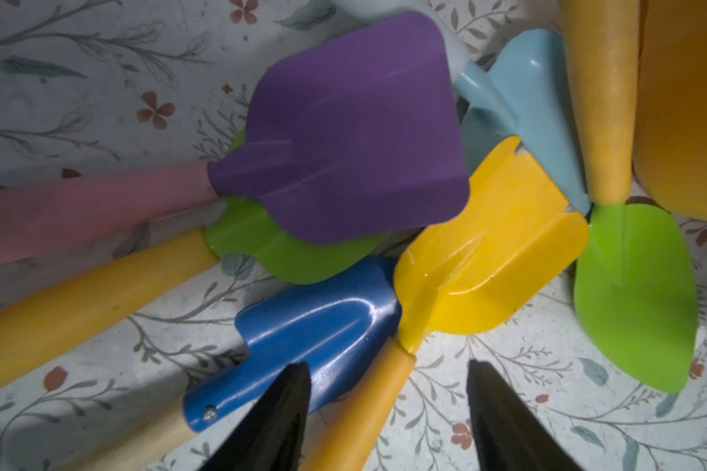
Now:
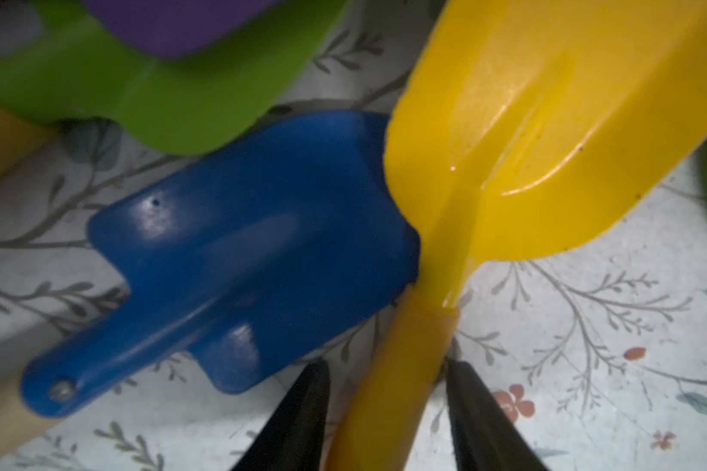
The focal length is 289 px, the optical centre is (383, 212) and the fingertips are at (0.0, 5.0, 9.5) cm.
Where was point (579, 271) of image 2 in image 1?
[505, 345]
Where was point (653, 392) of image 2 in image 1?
[556, 425]
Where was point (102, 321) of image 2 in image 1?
[229, 371]
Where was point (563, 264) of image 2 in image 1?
[496, 340]
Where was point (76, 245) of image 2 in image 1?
[213, 322]
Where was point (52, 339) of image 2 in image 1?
[183, 382]
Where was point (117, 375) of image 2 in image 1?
[238, 405]
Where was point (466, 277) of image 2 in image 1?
[424, 338]
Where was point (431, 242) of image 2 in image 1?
[407, 313]
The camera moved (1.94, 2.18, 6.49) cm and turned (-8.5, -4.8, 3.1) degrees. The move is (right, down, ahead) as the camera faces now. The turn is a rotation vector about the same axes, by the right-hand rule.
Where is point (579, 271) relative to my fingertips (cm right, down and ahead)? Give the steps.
Match in image 1: (505, 345)
Lens distortion: small
Without the rotation = (505, 345) rotated by (8.5, 4.8, -3.1) degrees = (533, 293)
Shift in x = 533 - 579 = -46 px
Pixels from centre = 533 - 383 = 150 px
Depth = (focal length * move right - pixels from centre * move ahead) / shift = (289 * 1.94 - 150 * 6.49) / (-46) = (560.66 - 973.5) / (-46) = -412.84 / (-46) = 9.0 cm
Right of the camera = (x - centre x) * depth / focal length = (579 - 383) * 9.0 / 289 = 6.1 cm
Down from the camera = (y - centre y) * depth / focal length = (271 - 212) * 9.0 / 289 = 1.8 cm
Offset = (right, down, depth) - fingertips = (6.1, 1.8, 9.0) - (0.0, 5.0, 9.5) = (6.1, -3.2, -0.5) cm
Between the fingers? no
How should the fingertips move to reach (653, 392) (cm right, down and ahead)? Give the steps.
Match in image 1: (556, 425)
Lens distortion: small
Without the rotation = (556, 425) rotated by (8.5, 4.8, -3.1) degrees = (583, 365)
Shift in x = 583 - 653 = -70 px
Pixels from centre = 583 - 383 = 200 px
Depth = (focal length * move right - pixels from centre * move ahead) / shift = (289 * 1.94 - 200 * 6.49) / (-70) = (560.66 - 1298) / (-70) = -737.34 / (-70) = 10.5 cm
Right of the camera ~ 9.9 cm
Down from the camera ~ 6.1 cm
Offset = (right, down, depth) - fingertips = (9.9, 6.1, 10.5) - (0.0, 5.0, 9.5) = (9.9, 1.1, 1.0) cm
Between the fingers? no
